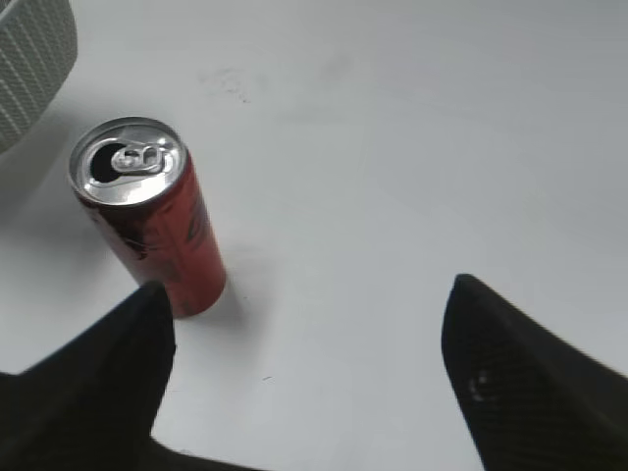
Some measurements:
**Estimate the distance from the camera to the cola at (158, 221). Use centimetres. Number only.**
22.9

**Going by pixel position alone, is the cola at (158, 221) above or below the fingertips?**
above

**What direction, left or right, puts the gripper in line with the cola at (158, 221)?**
left

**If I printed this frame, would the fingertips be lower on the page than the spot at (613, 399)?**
no

